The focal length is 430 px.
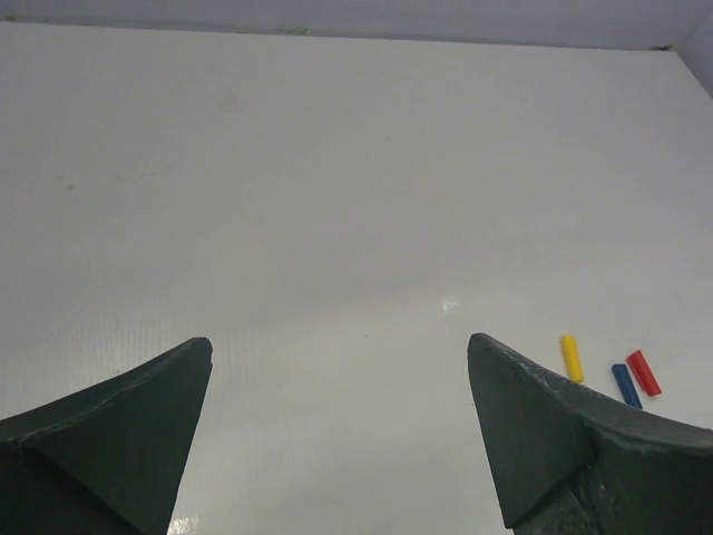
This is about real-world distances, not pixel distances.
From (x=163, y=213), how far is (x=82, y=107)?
144 millimetres

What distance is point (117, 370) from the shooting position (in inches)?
12.10

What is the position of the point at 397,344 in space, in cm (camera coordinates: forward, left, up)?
(36.4, -2.9, -6.2)

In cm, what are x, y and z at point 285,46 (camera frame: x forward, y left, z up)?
(51.1, 9.1, 26.7)

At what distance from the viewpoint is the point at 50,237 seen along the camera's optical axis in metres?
0.341

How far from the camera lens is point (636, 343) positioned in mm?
420

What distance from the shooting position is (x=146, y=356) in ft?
1.037

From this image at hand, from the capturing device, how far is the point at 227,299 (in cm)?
35.0

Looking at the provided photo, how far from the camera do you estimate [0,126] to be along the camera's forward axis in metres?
0.377

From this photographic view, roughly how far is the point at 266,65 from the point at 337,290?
0.943ft

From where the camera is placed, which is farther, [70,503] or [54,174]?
[54,174]

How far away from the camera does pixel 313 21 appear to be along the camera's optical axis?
1.803ft

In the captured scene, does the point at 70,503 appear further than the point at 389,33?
No

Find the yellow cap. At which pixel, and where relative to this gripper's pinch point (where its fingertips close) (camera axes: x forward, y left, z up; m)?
(570, 357), offset (0.240, -0.196, -0.053)

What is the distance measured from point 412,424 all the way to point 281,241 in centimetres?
19.0

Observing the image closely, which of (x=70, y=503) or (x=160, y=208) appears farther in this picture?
(x=160, y=208)

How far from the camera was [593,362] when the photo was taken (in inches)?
15.70

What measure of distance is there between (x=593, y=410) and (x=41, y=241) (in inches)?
15.53
